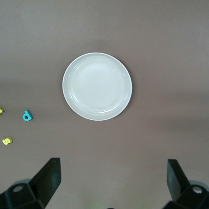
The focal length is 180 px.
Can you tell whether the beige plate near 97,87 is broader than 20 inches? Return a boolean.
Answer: False
